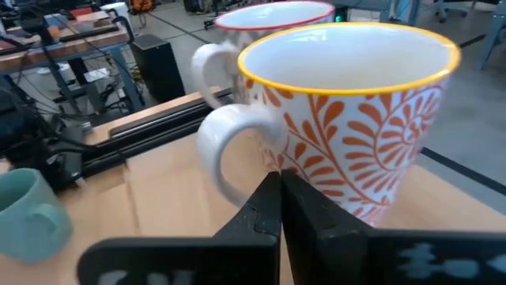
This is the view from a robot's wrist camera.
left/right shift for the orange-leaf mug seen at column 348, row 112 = 2.6 cm to the right
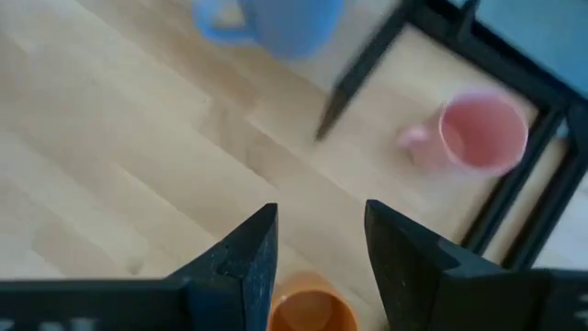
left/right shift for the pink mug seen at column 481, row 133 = 21.0 cm to the right
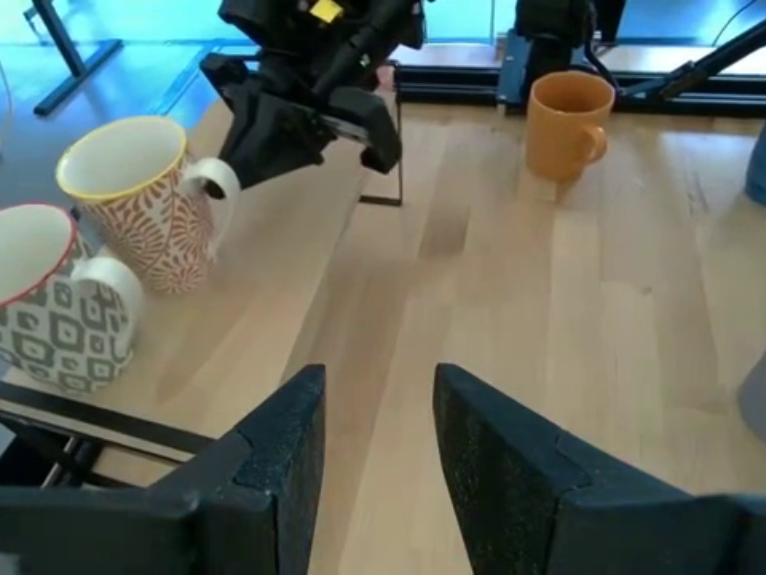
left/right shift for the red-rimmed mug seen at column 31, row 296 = 16.3 cm to the left
